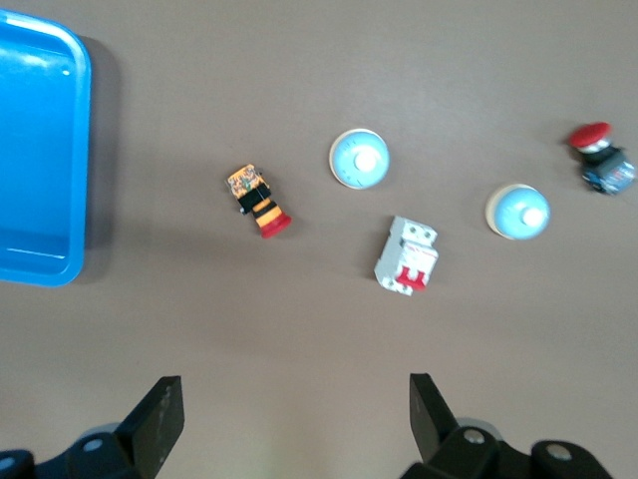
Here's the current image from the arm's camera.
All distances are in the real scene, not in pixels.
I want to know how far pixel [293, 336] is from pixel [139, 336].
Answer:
18.9 cm.
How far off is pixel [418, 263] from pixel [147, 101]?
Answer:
32.8 cm.
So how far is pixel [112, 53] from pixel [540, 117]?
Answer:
46.2 cm.
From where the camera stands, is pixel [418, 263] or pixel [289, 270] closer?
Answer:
Pixel [418, 263].
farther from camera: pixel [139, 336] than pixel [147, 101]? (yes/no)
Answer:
Yes.
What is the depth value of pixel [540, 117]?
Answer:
43.0 cm.
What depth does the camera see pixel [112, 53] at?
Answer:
38.4 cm.
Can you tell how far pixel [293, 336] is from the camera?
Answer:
48.4 cm.
